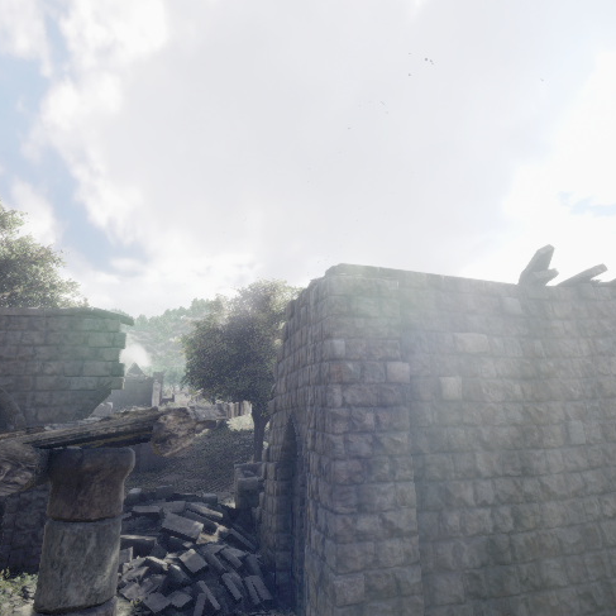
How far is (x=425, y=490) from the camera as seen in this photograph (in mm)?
6832

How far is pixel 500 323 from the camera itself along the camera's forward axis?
828cm

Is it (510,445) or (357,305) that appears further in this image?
(510,445)

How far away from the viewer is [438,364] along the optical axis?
753 cm

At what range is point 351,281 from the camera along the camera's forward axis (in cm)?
695

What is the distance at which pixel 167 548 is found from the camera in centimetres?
1131

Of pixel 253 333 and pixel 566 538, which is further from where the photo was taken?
pixel 253 333

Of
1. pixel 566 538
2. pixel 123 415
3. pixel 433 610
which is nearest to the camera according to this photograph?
pixel 123 415

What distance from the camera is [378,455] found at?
21.0ft

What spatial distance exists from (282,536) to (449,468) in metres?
5.09

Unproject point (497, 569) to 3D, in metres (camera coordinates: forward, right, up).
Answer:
(6.85, 3.02, -4.13)

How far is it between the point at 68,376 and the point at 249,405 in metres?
9.76

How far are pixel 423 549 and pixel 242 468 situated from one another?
1047 cm

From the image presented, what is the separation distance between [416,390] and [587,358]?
14.1 ft

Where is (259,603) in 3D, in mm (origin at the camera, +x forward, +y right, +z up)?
(9416, -1045, -6385)

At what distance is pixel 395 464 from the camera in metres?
6.44

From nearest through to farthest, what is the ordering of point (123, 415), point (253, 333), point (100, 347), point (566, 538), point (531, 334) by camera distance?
1. point (123, 415)
2. point (566, 538)
3. point (531, 334)
4. point (100, 347)
5. point (253, 333)

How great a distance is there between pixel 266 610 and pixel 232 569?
1.20 metres

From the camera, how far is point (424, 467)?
6912 millimetres

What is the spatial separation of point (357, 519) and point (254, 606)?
504 centimetres

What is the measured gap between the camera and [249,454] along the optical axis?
85.5 feet

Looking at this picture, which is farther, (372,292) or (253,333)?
(253,333)

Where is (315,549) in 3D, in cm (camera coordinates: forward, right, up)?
(664, 12, -371)
